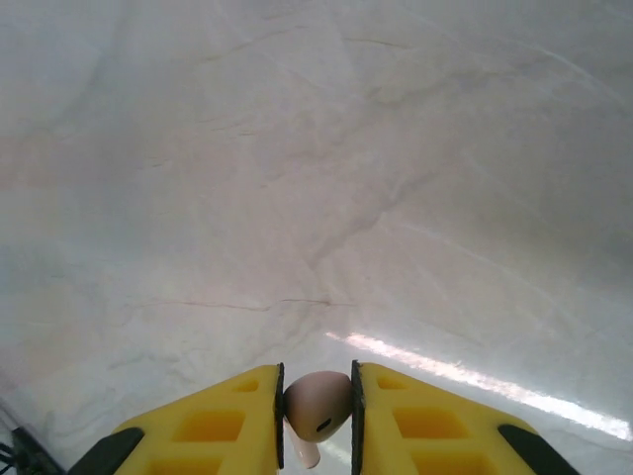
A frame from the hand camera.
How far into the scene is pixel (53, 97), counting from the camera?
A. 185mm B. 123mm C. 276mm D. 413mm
C
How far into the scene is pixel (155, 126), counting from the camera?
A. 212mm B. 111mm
A
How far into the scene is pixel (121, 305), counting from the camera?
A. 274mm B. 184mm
A
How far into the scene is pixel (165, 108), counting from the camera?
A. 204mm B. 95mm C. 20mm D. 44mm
A
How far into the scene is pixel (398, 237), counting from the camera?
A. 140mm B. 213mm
A
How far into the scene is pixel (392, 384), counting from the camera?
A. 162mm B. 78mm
B
